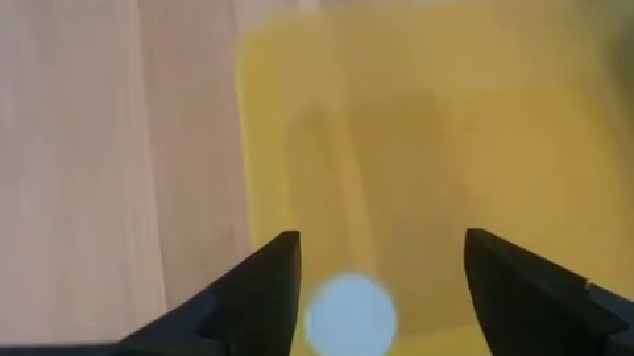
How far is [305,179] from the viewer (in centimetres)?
20.2

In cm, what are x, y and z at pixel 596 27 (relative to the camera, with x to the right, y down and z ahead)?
(13.1, -7.1, 18.9)

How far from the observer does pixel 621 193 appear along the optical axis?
0.652ft

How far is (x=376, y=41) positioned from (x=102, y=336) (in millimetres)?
182

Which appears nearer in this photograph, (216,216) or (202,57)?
(216,216)

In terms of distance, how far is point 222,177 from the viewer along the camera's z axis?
20.4 cm

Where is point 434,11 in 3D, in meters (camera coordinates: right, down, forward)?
(0.052, -0.073, 0.183)

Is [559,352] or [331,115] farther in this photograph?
[331,115]

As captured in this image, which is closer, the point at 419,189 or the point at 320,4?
the point at 419,189

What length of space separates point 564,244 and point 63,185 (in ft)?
0.770

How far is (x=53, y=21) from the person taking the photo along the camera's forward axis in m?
0.230

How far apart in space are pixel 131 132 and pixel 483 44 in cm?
17.2

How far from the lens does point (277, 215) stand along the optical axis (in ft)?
0.645

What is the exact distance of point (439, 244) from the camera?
0.632 ft

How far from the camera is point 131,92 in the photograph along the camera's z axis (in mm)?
217

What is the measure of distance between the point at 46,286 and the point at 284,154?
4.60 inches

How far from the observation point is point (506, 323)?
0.267 feet
